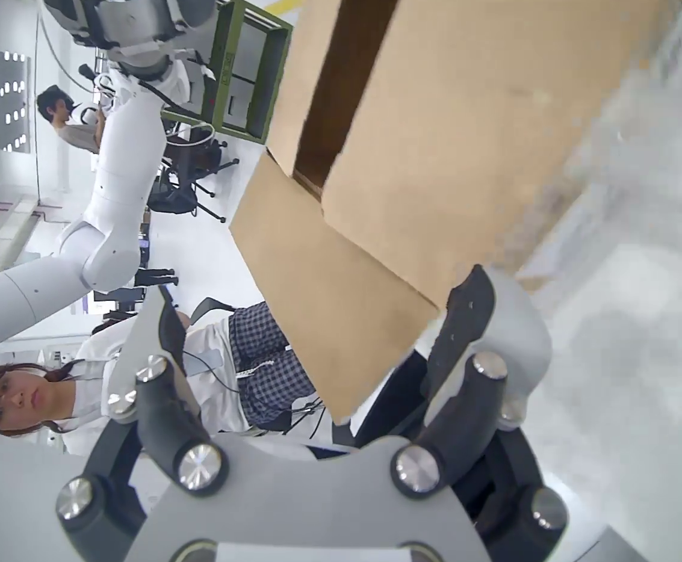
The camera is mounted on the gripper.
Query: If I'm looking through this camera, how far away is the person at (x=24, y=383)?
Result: Approximately 55.7 cm
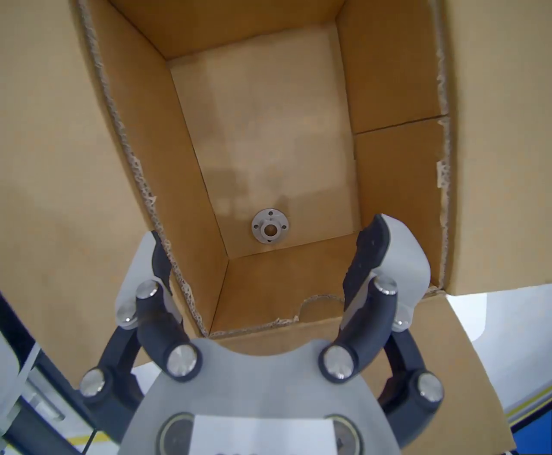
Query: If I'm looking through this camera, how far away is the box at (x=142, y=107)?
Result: Approximately 16.6 cm
